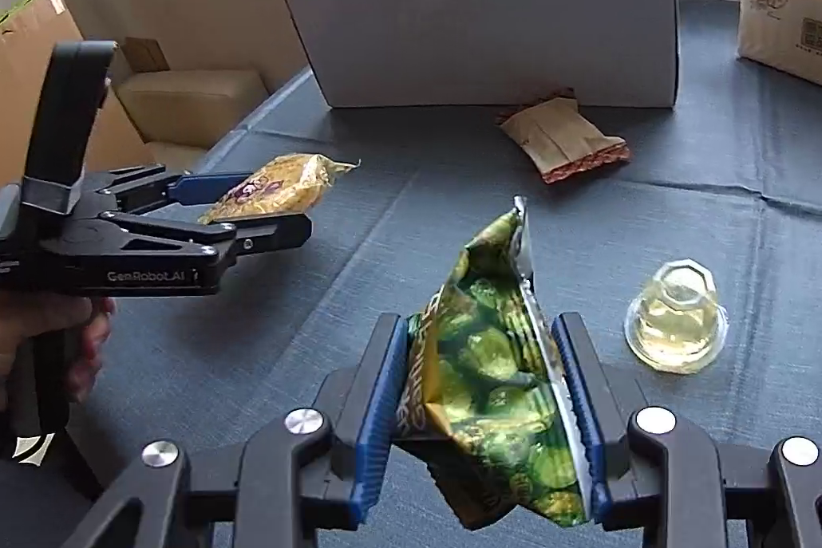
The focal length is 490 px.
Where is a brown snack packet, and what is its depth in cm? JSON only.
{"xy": [565, 146], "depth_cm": 28.3}
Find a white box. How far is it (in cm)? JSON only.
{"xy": [428, 9], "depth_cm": 31.8}
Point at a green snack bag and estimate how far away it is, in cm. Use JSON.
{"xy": [485, 405], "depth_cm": 9.1}
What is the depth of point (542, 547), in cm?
14.6
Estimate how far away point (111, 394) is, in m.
0.230
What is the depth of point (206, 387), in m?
0.226
